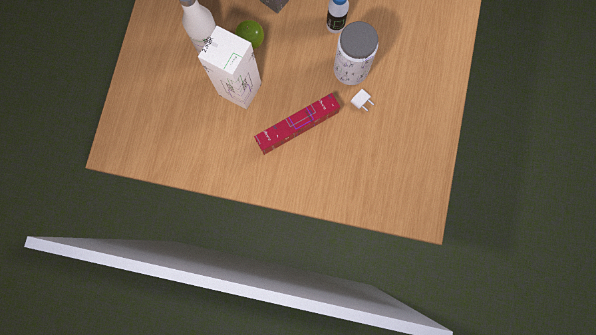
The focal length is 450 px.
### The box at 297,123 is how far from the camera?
Close to 94.1 centimetres.

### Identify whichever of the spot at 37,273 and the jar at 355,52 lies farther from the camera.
I think the spot at 37,273.

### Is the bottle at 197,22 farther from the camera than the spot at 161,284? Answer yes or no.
no

